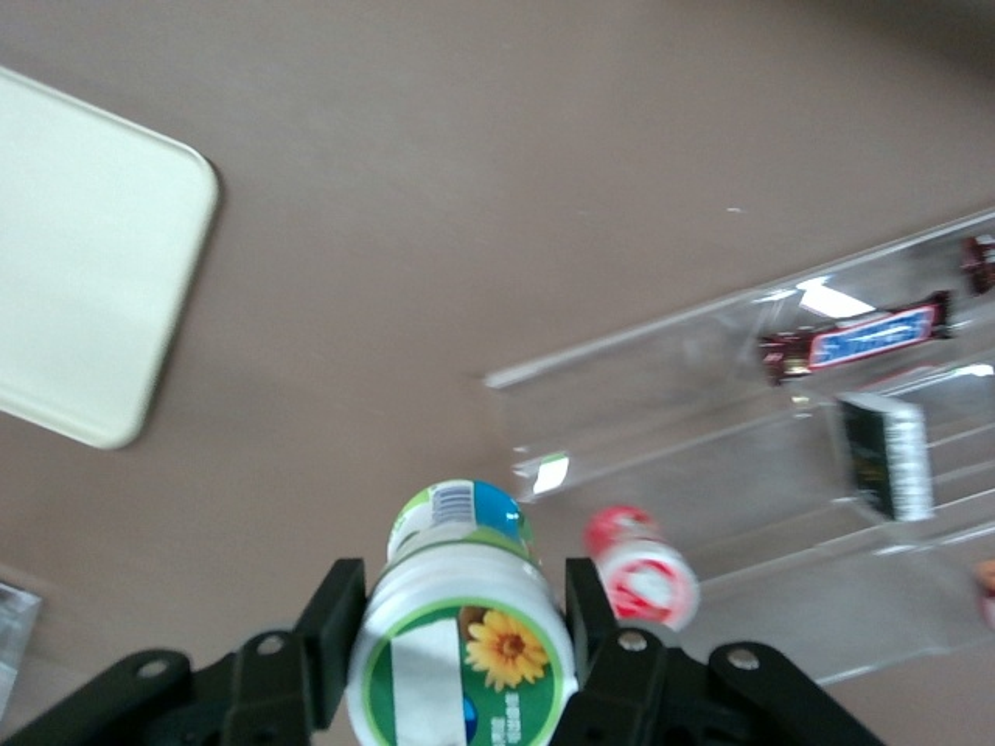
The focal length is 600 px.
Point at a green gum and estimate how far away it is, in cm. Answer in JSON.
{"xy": [460, 637], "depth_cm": 13.5}
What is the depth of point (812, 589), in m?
0.525
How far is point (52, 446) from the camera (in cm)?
52.0
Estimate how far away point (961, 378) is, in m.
0.493
